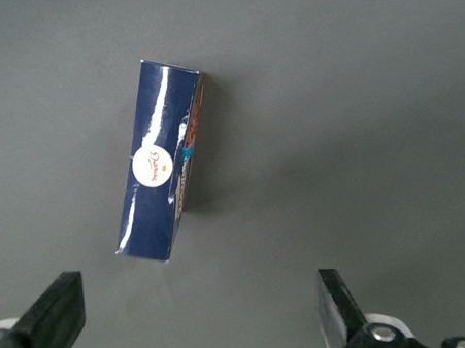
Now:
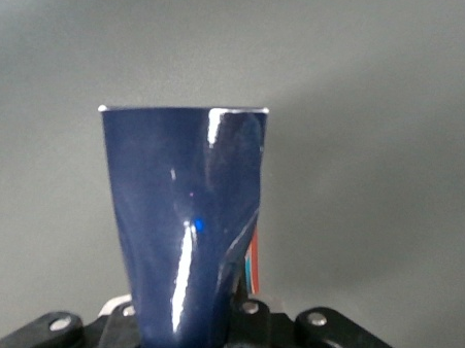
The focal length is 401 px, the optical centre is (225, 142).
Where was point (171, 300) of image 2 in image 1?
moved
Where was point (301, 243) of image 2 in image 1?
[218, 167]
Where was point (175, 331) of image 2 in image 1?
moved
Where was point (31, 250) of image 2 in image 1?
out of view
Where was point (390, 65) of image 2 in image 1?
[309, 4]
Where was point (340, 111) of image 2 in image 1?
[261, 45]
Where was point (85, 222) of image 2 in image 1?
[15, 137]
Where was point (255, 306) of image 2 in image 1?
on the gripper
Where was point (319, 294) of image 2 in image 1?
[232, 216]
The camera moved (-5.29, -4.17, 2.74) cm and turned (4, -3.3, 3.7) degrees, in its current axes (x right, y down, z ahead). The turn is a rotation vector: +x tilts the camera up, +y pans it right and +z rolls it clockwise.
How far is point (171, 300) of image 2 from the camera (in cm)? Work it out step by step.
Same point in image 1: it moved, so can't triangulate
Depth ≈ 9.8 cm
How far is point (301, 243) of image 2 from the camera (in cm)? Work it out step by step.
Same point in image 1: (218, 167)
Lens distortion: small
With the camera's turn undone = (218, 167) rotated by (-4, 3.3, -3.7) degrees = (244, 195)
Disparity in x = 244 - 301 = -57 px
Pixels from centre = 244 - 225 = 19 px
Depth = (focal length × move right - pixels from centre × move ahead) / disparity = (401 × (-5.29) - 19 × 2.74) / (-57) = (-2121.29 - 52.06) / (-57) = -2173.35 / (-57) = 38.1 cm
